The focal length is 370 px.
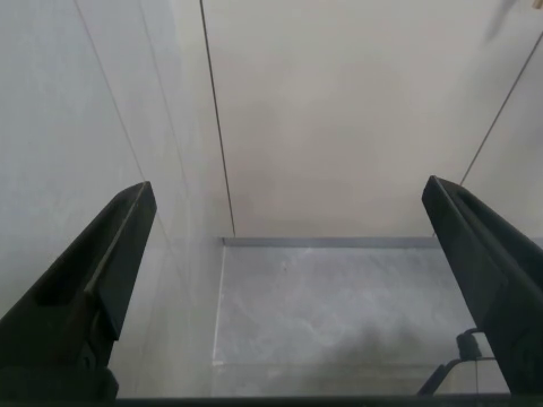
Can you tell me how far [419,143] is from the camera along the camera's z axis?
546mm

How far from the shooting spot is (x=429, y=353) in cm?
70.0

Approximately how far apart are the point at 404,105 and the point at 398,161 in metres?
0.11

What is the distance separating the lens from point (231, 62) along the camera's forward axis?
427 mm

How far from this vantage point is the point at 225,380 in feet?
2.19

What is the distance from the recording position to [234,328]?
730 millimetres

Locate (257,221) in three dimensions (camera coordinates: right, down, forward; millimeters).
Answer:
(-26, 32, 673)

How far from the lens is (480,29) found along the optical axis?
1.348ft

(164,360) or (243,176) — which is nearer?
(164,360)

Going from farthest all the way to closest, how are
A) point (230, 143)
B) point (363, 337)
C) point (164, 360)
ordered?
point (363, 337)
point (230, 143)
point (164, 360)

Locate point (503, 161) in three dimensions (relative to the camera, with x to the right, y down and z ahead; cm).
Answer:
(36.5, -6.7, 58.2)

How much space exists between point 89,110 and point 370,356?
66.5cm

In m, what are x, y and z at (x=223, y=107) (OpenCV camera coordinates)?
(-0.062, -0.123, 0.474)

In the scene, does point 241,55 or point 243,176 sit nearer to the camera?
point 241,55

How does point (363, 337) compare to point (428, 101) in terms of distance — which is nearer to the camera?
point (428, 101)

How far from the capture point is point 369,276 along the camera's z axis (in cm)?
80.6

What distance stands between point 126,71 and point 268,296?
1.977ft

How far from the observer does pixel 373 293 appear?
781 millimetres

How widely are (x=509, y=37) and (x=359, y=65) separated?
0.17 meters

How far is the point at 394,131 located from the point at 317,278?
1.277ft

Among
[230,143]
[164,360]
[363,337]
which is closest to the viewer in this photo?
[164,360]

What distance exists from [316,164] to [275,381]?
40.2 centimetres

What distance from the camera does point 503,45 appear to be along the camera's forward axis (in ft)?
1.40
